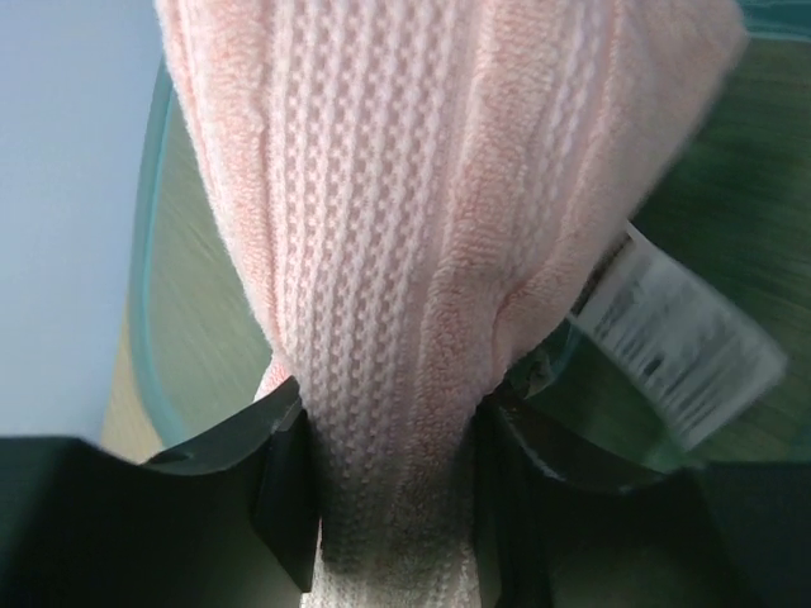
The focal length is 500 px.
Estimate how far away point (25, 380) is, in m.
0.691
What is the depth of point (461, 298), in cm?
8.7
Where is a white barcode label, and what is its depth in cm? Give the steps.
Pixel: (691, 351)
Opposite edges: (629, 377), (715, 292)
Span in the image = √((715 - 629)² + (377 - 292)²) = 121 px
Physical span ≈ 3.4 cm
Distance = focal length × physical span / span in the image = 500 × 3.4 / 121 = 14.0 cm
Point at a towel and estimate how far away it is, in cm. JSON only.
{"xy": [423, 167], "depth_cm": 7.8}
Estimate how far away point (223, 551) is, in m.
0.060
